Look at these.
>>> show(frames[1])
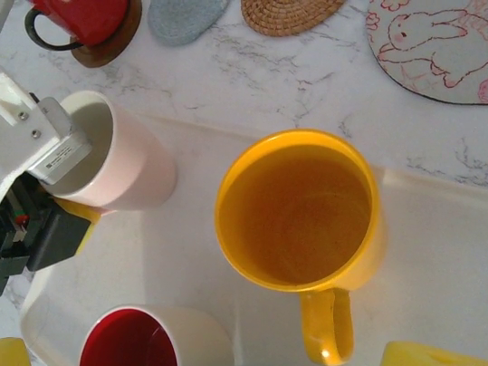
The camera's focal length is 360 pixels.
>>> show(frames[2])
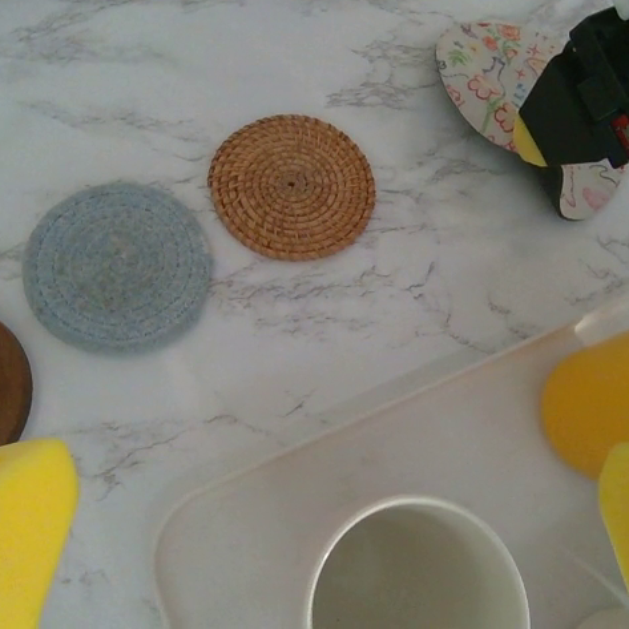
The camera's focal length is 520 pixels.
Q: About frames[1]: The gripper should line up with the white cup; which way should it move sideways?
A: left
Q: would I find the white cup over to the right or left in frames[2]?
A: right
